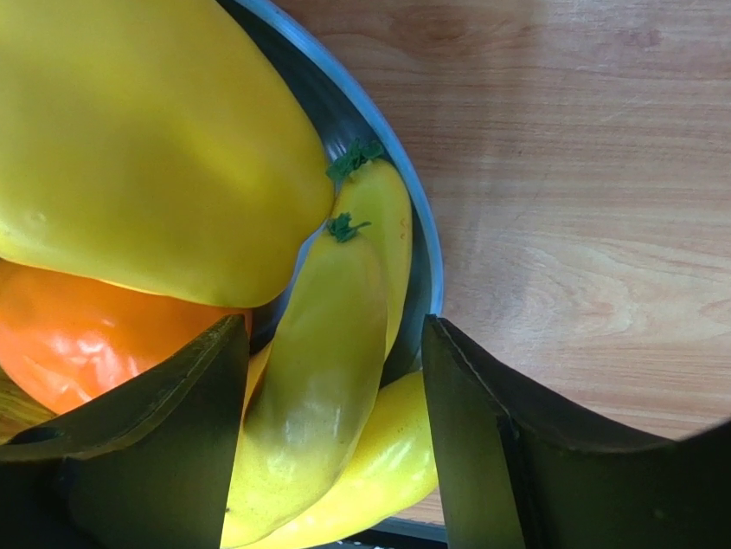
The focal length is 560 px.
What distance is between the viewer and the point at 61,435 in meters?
0.069

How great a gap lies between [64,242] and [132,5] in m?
0.042

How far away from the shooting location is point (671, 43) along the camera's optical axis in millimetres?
134

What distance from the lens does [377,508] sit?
0.168 meters

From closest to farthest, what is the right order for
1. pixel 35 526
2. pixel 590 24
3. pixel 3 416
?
pixel 35 526 → pixel 590 24 → pixel 3 416

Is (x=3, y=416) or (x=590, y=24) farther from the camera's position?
(x=3, y=416)

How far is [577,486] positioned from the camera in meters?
0.053

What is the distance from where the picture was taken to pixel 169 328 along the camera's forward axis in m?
0.159

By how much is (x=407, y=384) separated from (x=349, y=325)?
0.059 m

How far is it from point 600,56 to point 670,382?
0.128 metres

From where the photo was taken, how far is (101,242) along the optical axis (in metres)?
0.097

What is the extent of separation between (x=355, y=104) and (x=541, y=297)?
0.330 feet

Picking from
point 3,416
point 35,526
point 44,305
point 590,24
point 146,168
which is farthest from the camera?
point 3,416

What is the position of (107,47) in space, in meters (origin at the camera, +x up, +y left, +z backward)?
(0.038, 0.043, -0.090)

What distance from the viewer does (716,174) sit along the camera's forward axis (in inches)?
6.05

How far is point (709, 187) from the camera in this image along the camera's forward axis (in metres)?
0.157

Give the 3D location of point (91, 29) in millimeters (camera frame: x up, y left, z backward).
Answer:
(41, 46, -89)

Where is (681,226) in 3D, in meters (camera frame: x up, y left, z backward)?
(0.014, -0.091, -0.166)

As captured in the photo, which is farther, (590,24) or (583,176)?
(583,176)

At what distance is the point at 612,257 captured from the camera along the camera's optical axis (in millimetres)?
177

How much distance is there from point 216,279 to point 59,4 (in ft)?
0.190

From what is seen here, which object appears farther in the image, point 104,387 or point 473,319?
point 473,319

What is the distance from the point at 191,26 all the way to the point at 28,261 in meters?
0.051
